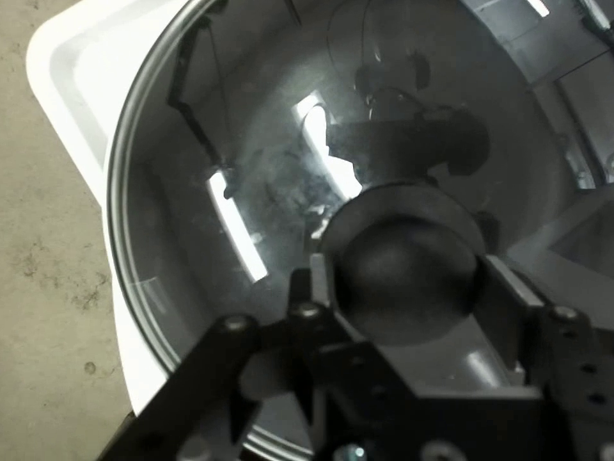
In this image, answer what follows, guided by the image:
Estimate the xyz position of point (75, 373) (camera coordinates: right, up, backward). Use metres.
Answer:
(-0.601, -0.372, -1.231)

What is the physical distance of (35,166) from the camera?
1091 mm

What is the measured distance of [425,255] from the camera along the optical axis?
5.97 inches

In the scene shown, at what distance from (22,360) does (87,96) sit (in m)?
1.192

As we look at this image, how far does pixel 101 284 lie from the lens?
1153 mm

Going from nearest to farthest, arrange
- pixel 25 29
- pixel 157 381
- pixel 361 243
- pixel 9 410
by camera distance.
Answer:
pixel 361 243 → pixel 157 381 → pixel 25 29 → pixel 9 410

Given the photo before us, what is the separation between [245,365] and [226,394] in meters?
0.011

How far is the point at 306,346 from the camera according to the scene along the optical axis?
11.1 centimetres

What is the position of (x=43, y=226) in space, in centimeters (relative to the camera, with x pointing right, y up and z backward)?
(-62.6, 0.8, -112.8)

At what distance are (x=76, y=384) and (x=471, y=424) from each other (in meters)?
1.365

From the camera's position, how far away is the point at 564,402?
8.6 cm

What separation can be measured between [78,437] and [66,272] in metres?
0.480

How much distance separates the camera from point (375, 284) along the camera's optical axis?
154mm

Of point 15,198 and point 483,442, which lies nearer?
point 483,442

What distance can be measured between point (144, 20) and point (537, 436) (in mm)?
288

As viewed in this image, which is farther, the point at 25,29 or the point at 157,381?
the point at 25,29

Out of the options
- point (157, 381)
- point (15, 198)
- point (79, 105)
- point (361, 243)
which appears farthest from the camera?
point (15, 198)

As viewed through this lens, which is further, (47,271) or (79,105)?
(47,271)

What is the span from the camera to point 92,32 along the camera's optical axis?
275 mm

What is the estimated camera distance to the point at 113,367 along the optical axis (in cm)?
121.5

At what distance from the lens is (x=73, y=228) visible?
3.679 feet

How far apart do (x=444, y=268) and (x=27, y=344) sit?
1343 millimetres

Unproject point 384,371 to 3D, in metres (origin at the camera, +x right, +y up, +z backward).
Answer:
(0.015, -0.028, -0.094)
